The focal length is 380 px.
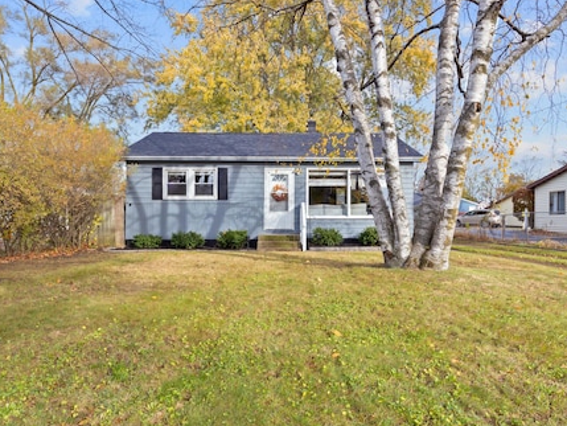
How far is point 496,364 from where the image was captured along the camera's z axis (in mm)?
2935

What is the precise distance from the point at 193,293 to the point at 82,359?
199 cm

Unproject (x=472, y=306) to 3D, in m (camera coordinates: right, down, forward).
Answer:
(2.12, 1.05, 4.19)

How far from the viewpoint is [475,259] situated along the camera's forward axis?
26.7 ft

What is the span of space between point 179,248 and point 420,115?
1427cm

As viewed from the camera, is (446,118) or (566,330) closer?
(566,330)

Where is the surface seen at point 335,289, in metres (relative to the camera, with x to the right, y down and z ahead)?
(0.70, 1.03, 5.08)

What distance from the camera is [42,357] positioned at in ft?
10.4

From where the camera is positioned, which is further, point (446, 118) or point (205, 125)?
point (205, 125)

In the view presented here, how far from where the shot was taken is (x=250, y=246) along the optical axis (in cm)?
1228

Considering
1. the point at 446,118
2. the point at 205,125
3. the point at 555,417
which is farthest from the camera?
the point at 205,125

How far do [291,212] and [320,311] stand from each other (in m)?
8.24

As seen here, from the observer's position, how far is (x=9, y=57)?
22.5 metres

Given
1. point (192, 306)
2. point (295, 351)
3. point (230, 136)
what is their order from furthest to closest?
point (230, 136)
point (192, 306)
point (295, 351)

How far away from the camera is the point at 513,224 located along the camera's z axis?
26.2 metres

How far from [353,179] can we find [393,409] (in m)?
10.3

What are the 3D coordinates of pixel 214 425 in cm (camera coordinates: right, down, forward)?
(-42, 129, 228)

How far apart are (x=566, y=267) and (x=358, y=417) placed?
25.8ft

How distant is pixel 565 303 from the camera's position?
437cm

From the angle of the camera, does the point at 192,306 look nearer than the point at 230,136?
Yes

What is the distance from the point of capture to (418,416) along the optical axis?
7.62ft

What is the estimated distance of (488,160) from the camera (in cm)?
616

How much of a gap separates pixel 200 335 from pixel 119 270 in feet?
11.8
